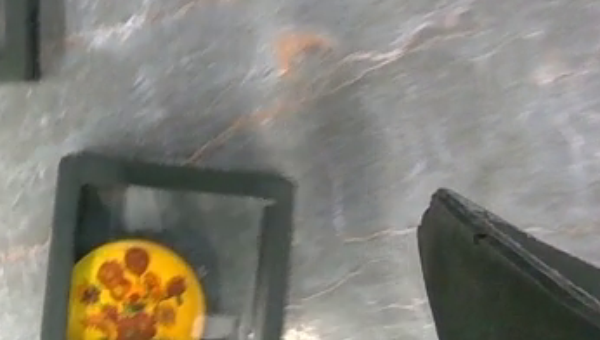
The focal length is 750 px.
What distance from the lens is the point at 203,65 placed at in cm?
23.6

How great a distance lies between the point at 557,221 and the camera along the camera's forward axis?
249 mm

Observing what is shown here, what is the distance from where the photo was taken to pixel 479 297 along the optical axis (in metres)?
0.121

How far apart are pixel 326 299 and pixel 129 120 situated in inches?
3.31

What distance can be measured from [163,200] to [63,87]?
1.90 inches

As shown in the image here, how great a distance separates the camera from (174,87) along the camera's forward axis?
23.5 centimetres

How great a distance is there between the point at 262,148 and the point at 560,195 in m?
0.096

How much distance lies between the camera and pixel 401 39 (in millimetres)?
243

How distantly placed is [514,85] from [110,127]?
0.425 ft

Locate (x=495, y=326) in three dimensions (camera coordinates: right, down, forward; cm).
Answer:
(2.8, 2.3, 11.6)

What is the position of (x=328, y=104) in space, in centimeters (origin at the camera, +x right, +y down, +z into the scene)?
(0.9, -2.1, 24.1)

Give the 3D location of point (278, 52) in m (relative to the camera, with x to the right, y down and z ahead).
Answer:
(-0.007, -0.037, 0.238)

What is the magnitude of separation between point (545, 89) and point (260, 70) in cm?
9.1

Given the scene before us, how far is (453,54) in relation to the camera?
0.245 meters

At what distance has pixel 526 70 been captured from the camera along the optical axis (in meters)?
0.248

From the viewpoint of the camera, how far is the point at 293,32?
0.784 ft

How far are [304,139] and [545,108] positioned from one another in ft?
0.255

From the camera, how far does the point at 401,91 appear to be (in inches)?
9.57
